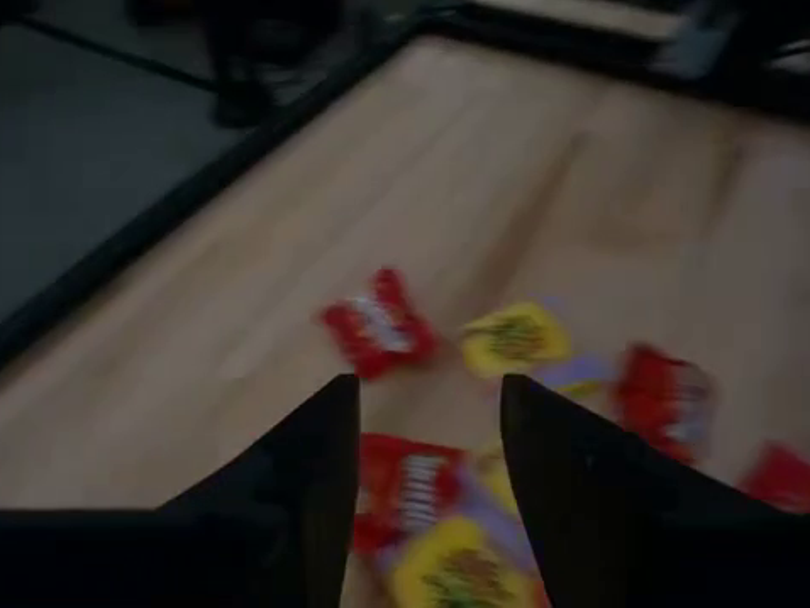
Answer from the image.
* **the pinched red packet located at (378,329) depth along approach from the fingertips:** 10.2 in
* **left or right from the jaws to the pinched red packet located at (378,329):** left
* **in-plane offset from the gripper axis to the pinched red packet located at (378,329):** 0.6 in to the left; 3.5 in down
